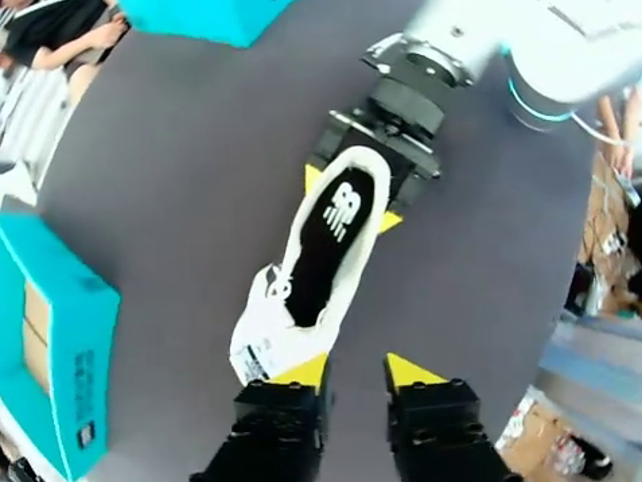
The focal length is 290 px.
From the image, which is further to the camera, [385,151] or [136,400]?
[136,400]

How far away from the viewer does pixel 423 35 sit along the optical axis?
0.205 meters

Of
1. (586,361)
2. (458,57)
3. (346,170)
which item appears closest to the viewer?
(458,57)

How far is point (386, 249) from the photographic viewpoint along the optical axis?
0.344 metres

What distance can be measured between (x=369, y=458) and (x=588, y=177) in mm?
625

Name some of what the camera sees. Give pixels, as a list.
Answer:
- tongue (260, 350)

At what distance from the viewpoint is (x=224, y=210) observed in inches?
13.70

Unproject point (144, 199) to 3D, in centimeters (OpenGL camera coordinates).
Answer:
(-25.4, 5.8, -34.9)

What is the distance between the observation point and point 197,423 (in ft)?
1.083

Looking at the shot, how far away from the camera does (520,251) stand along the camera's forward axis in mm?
342

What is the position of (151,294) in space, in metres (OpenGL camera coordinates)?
(-0.238, -0.071, -0.342)

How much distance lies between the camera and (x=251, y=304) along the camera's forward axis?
0.320 meters

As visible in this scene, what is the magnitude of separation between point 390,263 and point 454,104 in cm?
25.7

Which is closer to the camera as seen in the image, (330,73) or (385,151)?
(385,151)

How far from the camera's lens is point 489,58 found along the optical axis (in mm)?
204

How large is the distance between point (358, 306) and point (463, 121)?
303 millimetres

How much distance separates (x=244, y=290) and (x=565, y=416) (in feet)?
2.803

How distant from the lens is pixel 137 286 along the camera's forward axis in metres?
0.342
